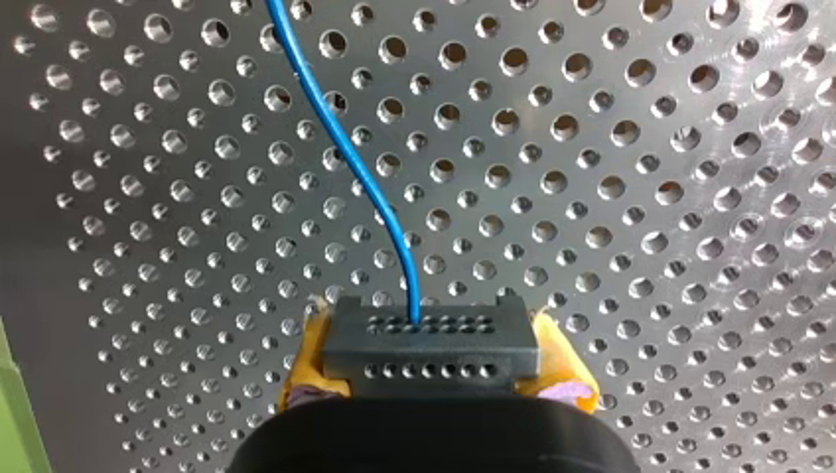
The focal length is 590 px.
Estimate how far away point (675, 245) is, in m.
0.221
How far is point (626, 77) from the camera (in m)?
0.194
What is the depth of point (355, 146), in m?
0.215
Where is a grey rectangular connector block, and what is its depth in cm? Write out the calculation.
Location: (460, 355)
Opposite edges: (324, 348), (537, 346)
Apparent size = √((537 − 324)² + (348 − 346)²) = 213 px
Real size ≈ 4.3 cm
Distance from the camera = focal length × real size / apparent size = 590 × 4.3 / 213 = 11.9 cm
